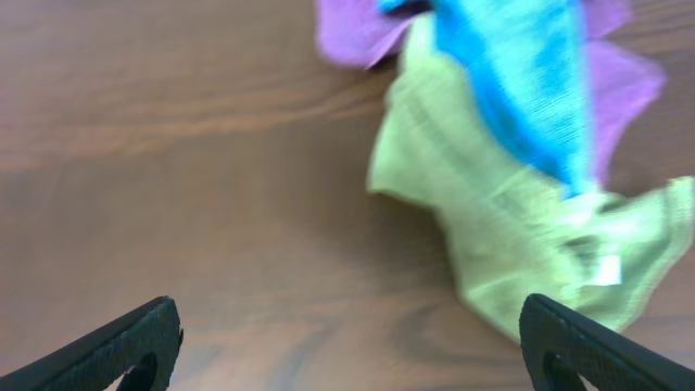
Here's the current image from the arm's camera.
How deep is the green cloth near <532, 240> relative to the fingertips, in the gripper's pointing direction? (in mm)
Around 116 mm to go.
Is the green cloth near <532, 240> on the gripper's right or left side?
Right, no doubt.
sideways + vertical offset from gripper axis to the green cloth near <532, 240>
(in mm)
Go 117 mm to the right and 46 mm down.
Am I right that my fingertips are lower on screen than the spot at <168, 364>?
No.
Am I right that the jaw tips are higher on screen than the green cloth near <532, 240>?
No.
